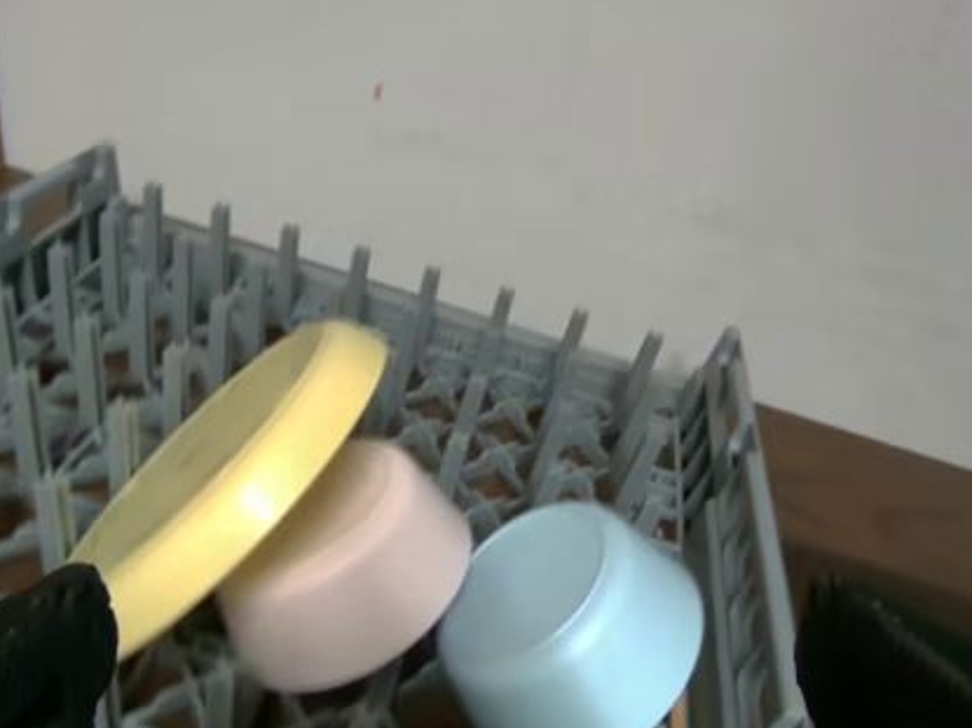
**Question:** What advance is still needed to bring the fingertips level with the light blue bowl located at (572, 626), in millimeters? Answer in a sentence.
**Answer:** Along the gripper's pointing direction, the light blue bowl located at (572, 626) lies ahead of the fingertips by 144 millimeters.

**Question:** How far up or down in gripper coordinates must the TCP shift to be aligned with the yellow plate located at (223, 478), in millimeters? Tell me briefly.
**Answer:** You'd move 83 millimeters down.

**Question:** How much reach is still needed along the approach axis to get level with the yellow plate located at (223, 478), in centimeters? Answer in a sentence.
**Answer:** The yellow plate located at (223, 478) lies ahead of the gripper tips, along the gripper axis, by 14.1 centimeters.

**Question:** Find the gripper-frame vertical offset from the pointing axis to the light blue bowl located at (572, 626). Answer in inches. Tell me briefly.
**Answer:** It's 6.1 inches down in the gripper's frame.

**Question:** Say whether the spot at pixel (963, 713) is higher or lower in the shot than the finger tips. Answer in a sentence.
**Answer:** In the shot, the spot at pixel (963, 713) appears lower than the finger tips.

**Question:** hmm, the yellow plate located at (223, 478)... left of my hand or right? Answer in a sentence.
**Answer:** To grasp the yellow plate located at (223, 478), the jaws have to slide left.

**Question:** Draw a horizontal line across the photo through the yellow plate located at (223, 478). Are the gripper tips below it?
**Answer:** Yes.

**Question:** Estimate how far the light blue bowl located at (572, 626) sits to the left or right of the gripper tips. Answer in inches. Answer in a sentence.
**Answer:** Relative to the jaws, the side-to-side position of the light blue bowl located at (572, 626) is 1.9 inches right.

